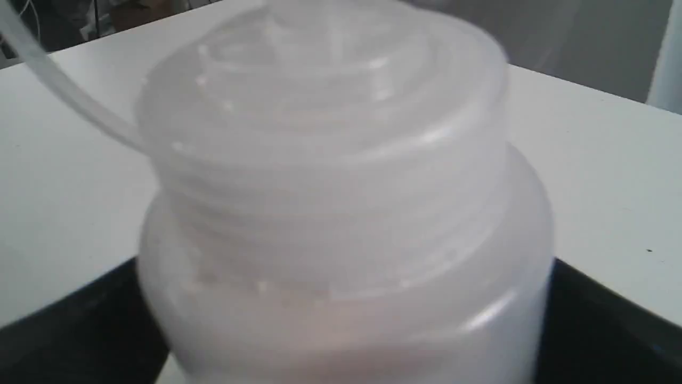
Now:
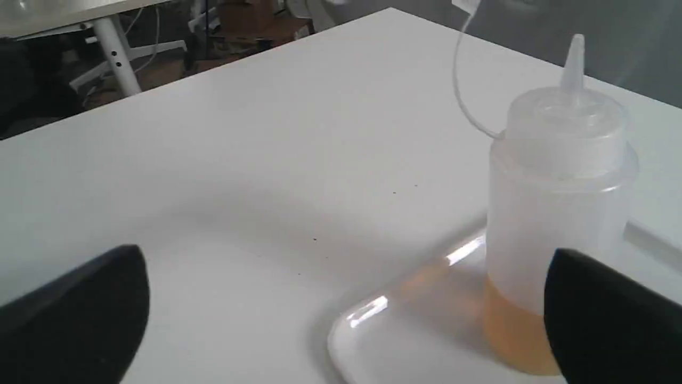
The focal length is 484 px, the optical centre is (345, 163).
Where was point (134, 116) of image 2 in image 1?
out of view
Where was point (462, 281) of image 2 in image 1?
out of view
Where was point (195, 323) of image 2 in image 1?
out of view
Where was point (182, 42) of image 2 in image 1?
hidden
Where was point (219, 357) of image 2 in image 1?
out of view
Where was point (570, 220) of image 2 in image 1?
out of view
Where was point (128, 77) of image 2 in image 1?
out of view
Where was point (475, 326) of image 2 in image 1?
out of view
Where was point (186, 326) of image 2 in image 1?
out of view
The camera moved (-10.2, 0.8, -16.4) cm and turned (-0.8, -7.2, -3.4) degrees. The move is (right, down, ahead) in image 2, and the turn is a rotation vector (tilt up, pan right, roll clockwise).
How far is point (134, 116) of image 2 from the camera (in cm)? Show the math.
Match in image 1: out of view, so can't triangulate
Depth by eye ≈ 69.3 cm
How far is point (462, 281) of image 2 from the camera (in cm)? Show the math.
Match in image 1: out of view, so can't triangulate
Depth by eye ≈ 38.1 cm
